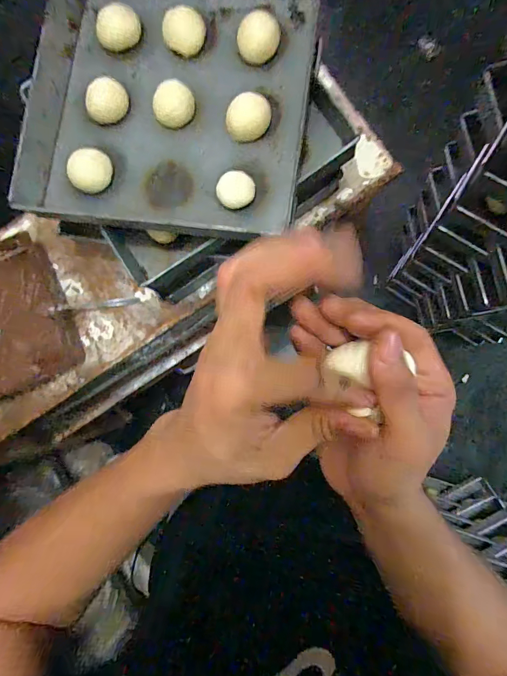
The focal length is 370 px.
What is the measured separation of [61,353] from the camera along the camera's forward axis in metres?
0.78

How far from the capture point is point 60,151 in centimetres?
61.9

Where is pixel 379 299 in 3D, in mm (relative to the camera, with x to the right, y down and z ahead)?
(467, -141, 1340)

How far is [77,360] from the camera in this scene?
775mm

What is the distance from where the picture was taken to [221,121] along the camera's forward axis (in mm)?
577

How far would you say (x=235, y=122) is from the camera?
54.8 cm

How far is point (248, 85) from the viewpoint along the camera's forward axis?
577 millimetres

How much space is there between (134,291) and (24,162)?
278 mm

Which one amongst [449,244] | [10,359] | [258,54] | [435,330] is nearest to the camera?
[258,54]

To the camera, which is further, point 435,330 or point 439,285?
point 435,330

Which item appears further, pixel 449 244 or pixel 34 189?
pixel 449 244

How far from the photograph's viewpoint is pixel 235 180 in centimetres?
54.0

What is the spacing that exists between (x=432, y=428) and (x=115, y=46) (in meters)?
0.72

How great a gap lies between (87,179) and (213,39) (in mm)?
304

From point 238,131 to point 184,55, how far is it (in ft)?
0.53

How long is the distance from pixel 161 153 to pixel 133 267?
0.616 ft

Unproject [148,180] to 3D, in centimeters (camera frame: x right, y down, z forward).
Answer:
(-16.4, -24.9, 59.5)

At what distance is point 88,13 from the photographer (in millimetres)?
620

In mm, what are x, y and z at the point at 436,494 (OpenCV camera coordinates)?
(671, 568, 1330)

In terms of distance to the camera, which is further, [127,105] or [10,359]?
[10,359]

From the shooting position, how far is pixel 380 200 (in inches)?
47.67

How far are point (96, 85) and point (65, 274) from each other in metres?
0.37

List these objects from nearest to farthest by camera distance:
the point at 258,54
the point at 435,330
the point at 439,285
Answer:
the point at 258,54, the point at 439,285, the point at 435,330
